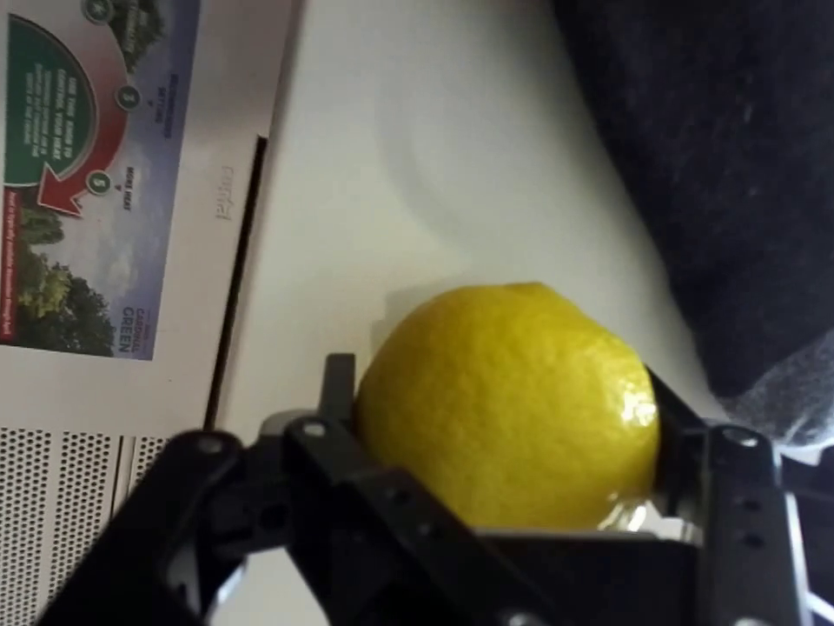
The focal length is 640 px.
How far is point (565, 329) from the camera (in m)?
0.135
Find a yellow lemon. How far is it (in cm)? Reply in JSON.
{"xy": [513, 416], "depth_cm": 12.6}
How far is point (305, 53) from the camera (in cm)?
14.3
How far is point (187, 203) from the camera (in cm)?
32.0
